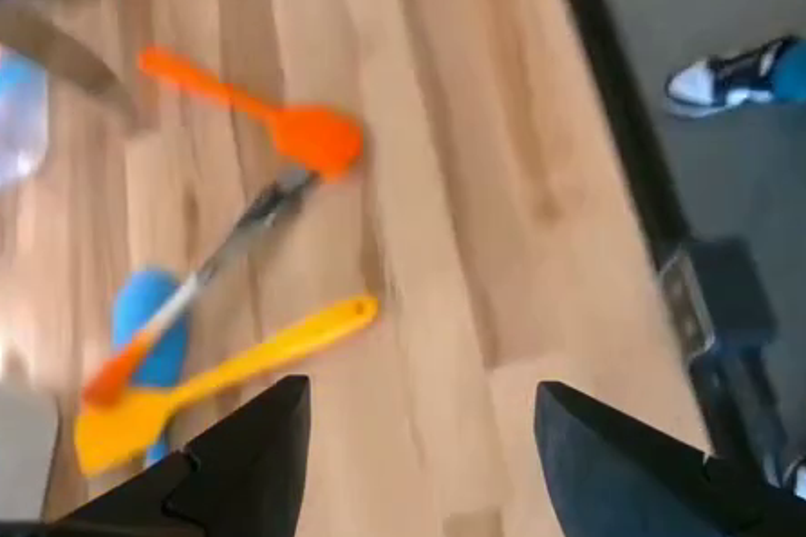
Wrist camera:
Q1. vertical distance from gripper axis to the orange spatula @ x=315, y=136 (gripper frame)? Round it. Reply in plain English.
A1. Aligning the fingers with the orange spatula @ x=315, y=136, as seen in the wrist camera, takes a vertical move of 3 centimetres up.

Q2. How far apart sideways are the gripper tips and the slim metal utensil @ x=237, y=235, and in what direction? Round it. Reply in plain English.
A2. For the fingers to line up with the slim metal utensil @ x=237, y=235, the hand should shift 9 centimetres left.

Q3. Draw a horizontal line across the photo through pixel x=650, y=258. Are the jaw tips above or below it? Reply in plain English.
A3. In the photo, the jaw tips are below pixel x=650, y=258.

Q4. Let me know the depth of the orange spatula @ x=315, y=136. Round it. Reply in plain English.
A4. The scene depth at the orange spatula @ x=315, y=136 is 37 centimetres.

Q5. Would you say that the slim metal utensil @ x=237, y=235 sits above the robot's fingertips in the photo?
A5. Yes.

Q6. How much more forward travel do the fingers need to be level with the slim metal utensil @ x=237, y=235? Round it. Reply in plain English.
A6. The approach depth from the fingertips to the slim metal utensil @ x=237, y=235 is about 27 centimetres.

